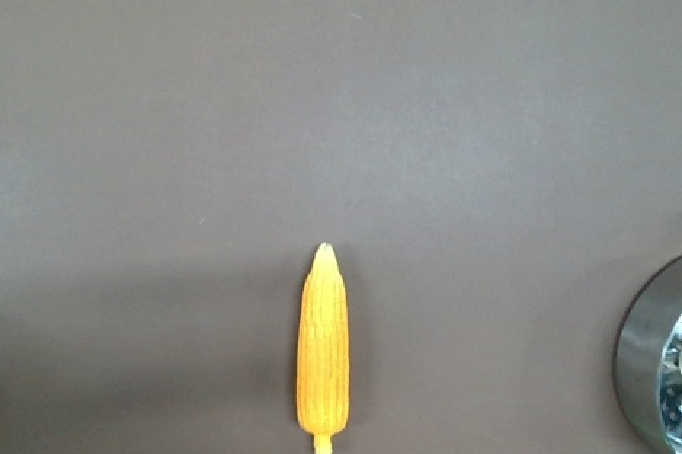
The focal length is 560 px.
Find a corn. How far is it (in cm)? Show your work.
Location: (325, 322)
Edges: (298, 352), (348, 352)
Size in pixels = 348 - 298 = 50 px
Actual size ~ 4.6 cm
Depth = focal length * actual size / size in pixels = 560 * 4.6 / 50 = 51.5 cm
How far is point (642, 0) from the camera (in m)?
0.497
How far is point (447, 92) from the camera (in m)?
0.513
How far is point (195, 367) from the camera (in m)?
0.563
